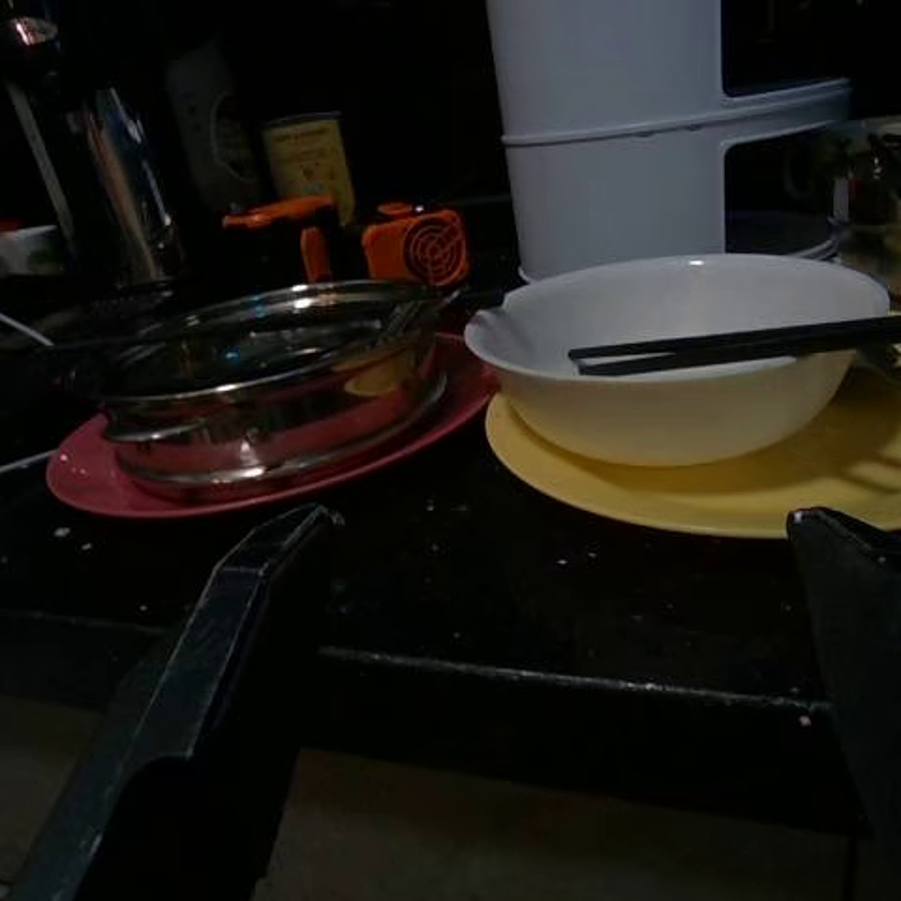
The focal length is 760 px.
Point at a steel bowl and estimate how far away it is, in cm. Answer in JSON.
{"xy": [216, 417], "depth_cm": 28.6}
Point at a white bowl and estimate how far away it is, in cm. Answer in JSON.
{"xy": [704, 413], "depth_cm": 24.0}
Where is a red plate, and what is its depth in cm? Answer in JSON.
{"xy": [87, 479], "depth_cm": 32.7}
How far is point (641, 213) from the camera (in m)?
0.475
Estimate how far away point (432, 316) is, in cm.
32.6
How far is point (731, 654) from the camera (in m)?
0.191
